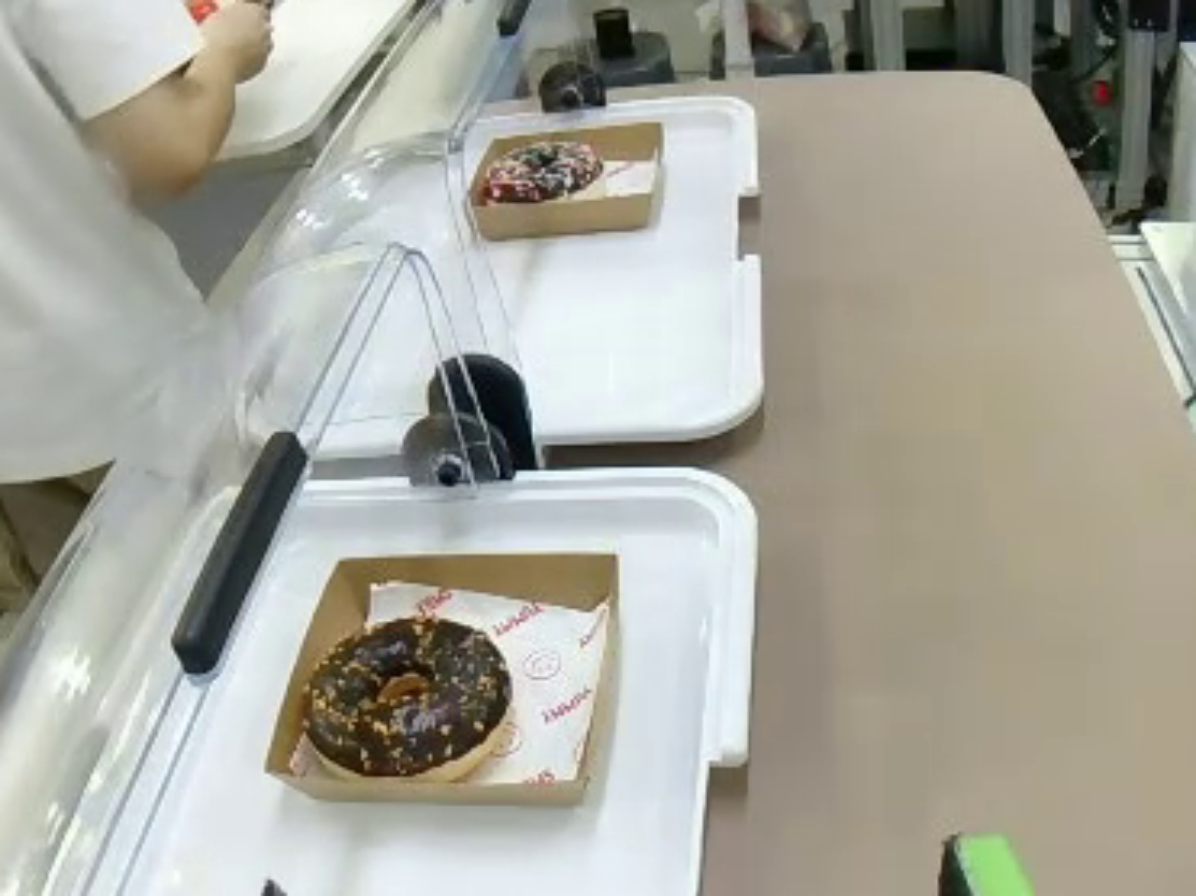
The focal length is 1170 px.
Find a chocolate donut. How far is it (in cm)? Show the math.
Pixel: (407, 697)
Edges: (307, 701), (510, 701)
Apparent size = 510 - 307 = 203 px
Physical size: about 9.0 cm
Distance from the camera = focal length * physical size / apparent size = 1170 * 9.0 / 203 = 51.9 cm
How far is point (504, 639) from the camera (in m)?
0.547
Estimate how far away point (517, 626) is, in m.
0.551
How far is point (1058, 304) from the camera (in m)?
0.686
